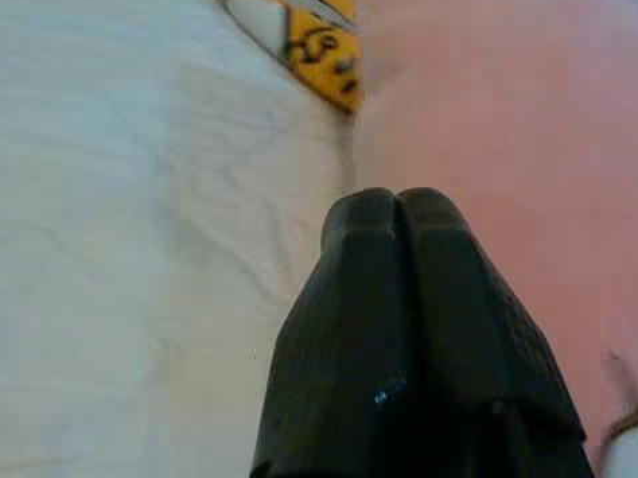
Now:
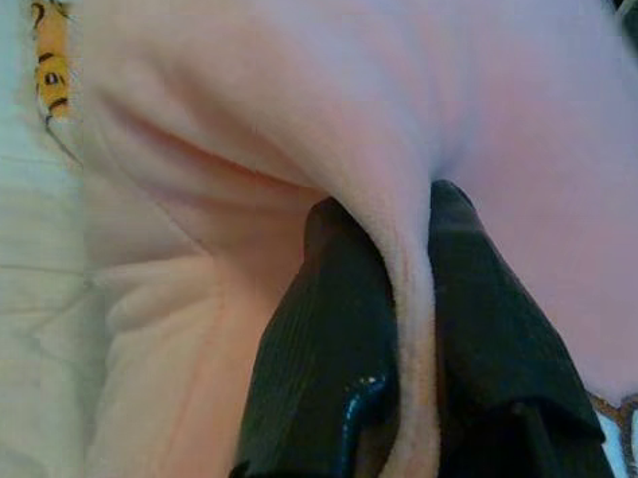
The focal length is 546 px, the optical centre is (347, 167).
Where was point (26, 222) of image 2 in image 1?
[216, 83]
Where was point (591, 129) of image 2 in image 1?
out of view
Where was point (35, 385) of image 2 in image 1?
[238, 207]
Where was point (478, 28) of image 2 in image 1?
out of view
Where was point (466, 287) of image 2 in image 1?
on the gripper
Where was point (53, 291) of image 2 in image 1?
[243, 139]
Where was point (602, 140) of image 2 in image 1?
out of view
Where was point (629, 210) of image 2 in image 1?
out of view
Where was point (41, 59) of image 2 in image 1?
out of view
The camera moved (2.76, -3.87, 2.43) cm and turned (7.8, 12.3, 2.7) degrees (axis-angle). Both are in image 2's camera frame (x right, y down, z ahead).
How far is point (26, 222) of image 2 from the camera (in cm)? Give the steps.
In image 1: (216, 83)
Lens distortion: small
Corrected for the turn = (216, 83) rotated by (-7.8, -12.3, -2.7) degrees = (83, 164)
Disparity in y = 164 − 222 = -58 px
Pixels from centre = 164 − 167 = -3 px
Depth = (focal length × move down − pixels from centre × move ahead) ÷ disparity = (546 × (-3.87) − (-3) × 2.43) ÷ (-58) = (-2113.02 − (-7.29)) ÷ (-58) = -2105.73 ÷ (-58) = 36.3 cm
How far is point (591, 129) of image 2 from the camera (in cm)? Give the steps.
In image 1: out of view, so can't triangulate
Estimated depth ≈ 12.8 cm
